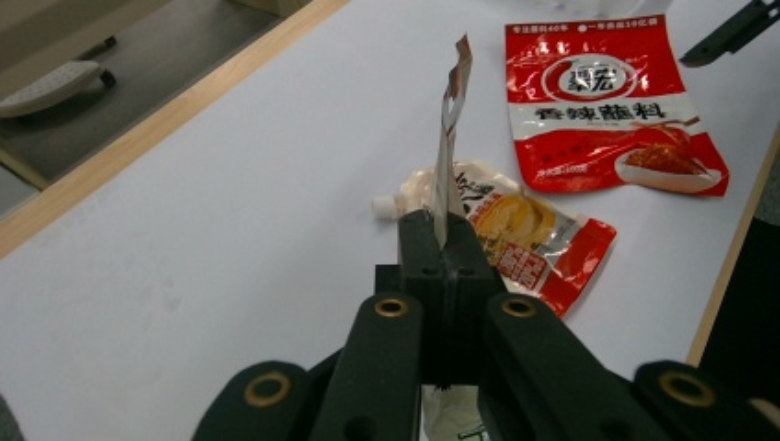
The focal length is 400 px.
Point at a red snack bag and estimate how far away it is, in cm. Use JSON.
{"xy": [607, 131], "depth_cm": 33.3}
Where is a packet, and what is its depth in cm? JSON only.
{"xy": [545, 245], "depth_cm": 27.6}
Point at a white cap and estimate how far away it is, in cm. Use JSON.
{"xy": [383, 203], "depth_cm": 32.0}
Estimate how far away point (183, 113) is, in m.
0.486
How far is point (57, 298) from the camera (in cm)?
33.4
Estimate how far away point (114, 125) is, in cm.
147.1
